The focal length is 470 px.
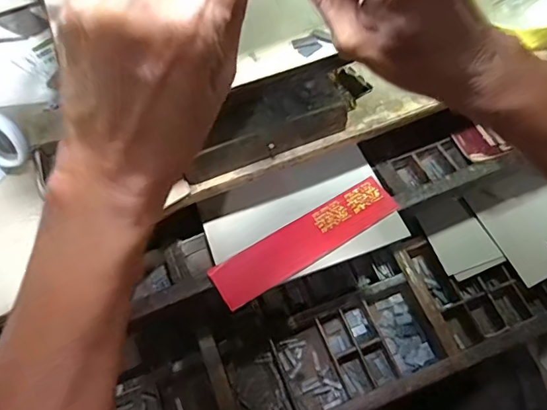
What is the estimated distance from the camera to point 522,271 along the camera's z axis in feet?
1.889

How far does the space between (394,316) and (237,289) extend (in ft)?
0.741

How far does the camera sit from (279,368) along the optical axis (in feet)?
1.839

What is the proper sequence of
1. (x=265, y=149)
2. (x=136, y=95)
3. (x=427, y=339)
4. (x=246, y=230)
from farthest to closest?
(x=427, y=339)
(x=246, y=230)
(x=265, y=149)
(x=136, y=95)

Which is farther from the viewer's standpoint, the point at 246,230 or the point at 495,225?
the point at 495,225

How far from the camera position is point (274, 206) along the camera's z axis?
524mm

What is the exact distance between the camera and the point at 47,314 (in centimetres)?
22.9

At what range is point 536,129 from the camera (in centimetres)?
27.7

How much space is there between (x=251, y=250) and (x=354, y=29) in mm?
289

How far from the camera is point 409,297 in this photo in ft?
1.971

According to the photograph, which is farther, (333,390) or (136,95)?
(333,390)

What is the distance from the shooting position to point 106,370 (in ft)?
0.816

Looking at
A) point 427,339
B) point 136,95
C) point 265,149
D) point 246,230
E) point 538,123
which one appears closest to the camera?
point 136,95

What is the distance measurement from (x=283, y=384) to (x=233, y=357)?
67mm

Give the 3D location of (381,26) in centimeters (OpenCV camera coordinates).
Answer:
(5.8, -9.5, 24.9)

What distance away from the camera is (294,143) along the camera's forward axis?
467 mm

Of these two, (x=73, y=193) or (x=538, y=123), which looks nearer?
(x=73, y=193)

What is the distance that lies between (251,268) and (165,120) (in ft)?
0.943

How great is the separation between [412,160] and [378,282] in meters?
0.162

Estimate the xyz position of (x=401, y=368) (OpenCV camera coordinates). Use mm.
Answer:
(151, 194, 553)

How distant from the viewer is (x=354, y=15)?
0.846 feet

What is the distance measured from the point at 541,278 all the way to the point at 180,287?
1.435 ft

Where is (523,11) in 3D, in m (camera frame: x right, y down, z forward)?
(0.271, -0.209, 0.501)
